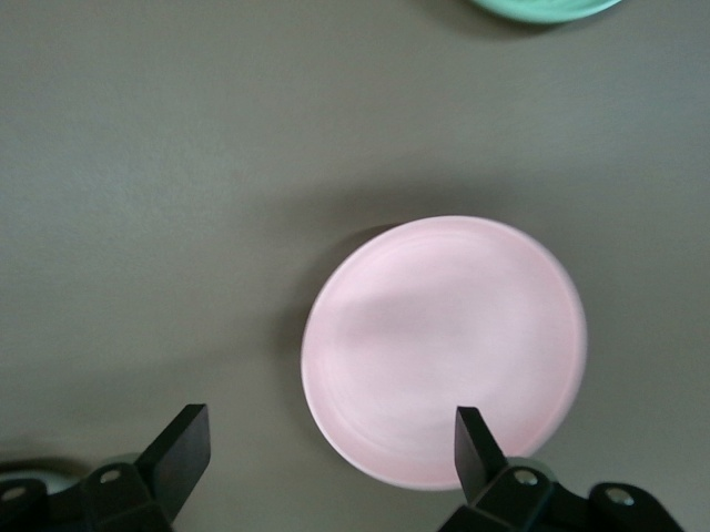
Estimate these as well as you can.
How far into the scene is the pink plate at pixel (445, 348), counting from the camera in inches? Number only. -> 12.9
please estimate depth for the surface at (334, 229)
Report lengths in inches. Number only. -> 11.9
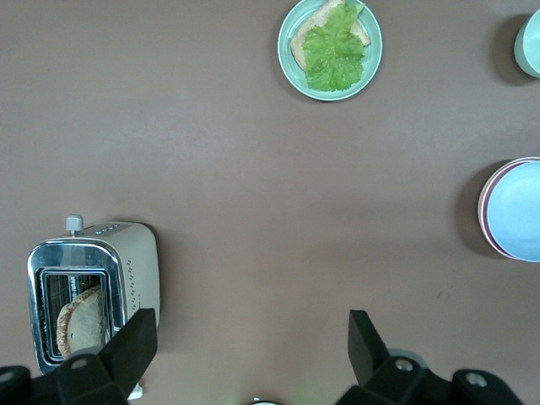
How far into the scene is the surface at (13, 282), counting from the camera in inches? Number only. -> 27.3
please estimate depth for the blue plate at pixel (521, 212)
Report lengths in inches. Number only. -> 26.1
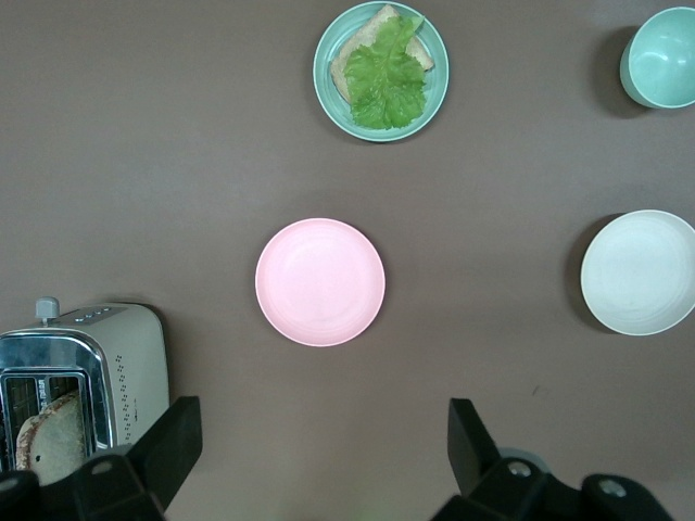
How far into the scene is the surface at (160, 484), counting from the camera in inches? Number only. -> 4.7
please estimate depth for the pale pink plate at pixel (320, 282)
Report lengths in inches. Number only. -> 26.3
